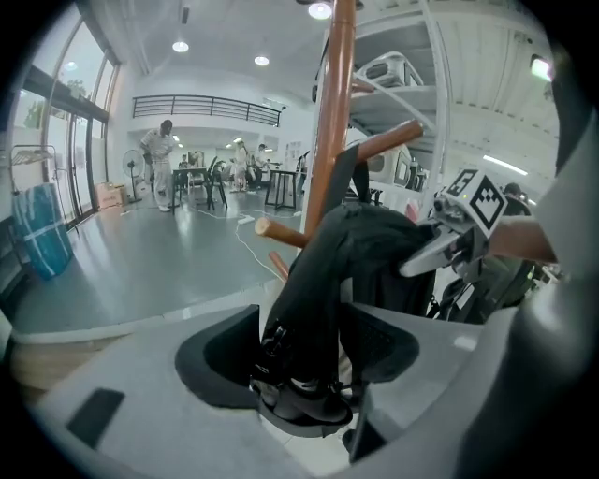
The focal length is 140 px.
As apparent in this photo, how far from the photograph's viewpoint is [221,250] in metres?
1.237

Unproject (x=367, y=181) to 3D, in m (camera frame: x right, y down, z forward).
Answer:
(0.079, -0.065, 0.150)

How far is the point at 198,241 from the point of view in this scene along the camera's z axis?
1317 millimetres

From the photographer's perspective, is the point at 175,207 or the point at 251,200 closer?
the point at 175,207

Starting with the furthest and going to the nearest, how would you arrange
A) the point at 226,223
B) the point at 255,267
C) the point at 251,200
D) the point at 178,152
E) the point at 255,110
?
the point at 255,110, the point at 178,152, the point at 251,200, the point at 226,223, the point at 255,267

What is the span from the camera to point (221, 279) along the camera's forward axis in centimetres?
92.1

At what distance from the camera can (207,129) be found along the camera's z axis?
13.108 ft

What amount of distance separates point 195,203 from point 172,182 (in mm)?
742

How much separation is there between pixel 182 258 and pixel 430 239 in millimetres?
1531

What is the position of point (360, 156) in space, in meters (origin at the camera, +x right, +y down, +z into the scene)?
(0.064, -0.084, 0.130)

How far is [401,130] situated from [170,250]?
67.86 inches

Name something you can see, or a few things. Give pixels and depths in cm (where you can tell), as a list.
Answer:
- peg [389, 139]: 10.1 cm
- bag [342, 253]

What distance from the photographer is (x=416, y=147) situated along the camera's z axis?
87.3cm

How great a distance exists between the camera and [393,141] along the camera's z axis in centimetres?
10.0

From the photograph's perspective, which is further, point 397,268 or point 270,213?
point 270,213

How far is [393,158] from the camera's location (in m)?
0.483

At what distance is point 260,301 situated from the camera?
0.818 meters

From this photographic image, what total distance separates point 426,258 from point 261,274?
1027 millimetres
